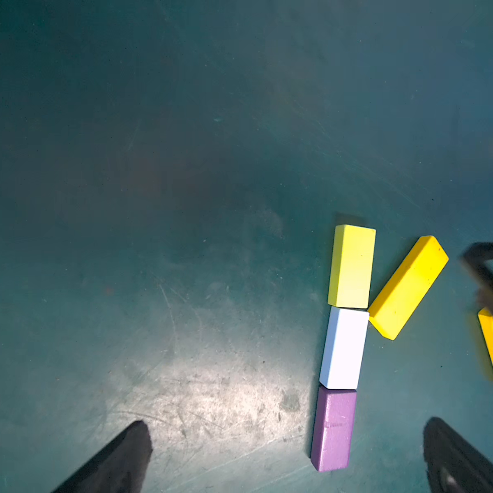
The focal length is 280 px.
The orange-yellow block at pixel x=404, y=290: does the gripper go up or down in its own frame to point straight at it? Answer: Shift down.
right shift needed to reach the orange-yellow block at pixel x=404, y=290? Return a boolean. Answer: true
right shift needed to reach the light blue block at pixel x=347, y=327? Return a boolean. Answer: true
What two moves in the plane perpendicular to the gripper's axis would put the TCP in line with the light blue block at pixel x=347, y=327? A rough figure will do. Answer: Shift 5cm to the right and 5cm down.
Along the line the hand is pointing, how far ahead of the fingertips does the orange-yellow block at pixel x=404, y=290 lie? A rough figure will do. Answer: Still 13cm.
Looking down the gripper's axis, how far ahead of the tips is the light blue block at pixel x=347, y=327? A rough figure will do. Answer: 11cm from the fingertips.
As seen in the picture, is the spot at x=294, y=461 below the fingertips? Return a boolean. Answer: True.
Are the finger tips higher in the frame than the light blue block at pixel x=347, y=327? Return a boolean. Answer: False.
